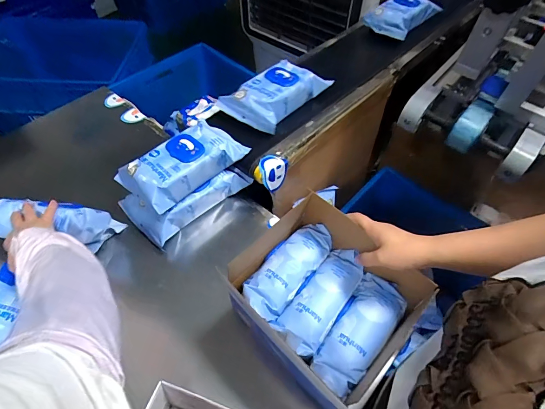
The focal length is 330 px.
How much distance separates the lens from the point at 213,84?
160.0 cm

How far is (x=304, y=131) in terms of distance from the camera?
79.1cm

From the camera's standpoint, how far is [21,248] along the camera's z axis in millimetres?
474

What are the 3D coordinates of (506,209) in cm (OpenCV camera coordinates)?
(107.1, 2.3, 154.8)

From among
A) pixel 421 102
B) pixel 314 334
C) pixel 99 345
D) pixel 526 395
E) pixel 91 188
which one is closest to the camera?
pixel 526 395

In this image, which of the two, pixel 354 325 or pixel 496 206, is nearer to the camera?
pixel 354 325

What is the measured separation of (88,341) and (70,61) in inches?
74.47

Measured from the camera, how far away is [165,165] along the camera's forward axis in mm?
657

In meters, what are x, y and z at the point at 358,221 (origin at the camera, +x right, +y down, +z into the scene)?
(0.134, 0.027, 0.522)

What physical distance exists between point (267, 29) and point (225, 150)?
110.6cm

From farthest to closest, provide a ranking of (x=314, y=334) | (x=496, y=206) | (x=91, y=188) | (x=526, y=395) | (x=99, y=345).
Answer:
1. (x=91, y=188)
2. (x=496, y=206)
3. (x=314, y=334)
4. (x=99, y=345)
5. (x=526, y=395)

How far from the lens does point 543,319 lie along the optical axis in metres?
0.216

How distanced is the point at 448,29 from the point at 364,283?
3.374ft

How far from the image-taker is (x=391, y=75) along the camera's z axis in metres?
0.964

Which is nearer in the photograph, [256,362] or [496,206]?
[256,362]

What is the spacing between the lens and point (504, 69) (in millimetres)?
783

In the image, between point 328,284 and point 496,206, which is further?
point 496,206

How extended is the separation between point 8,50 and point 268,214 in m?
1.846

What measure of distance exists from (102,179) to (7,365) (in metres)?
2.087

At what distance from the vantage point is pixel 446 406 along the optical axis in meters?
0.224

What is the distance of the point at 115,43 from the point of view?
1.636m

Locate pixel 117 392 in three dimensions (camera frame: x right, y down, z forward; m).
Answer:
(-0.125, 0.152, 0.268)
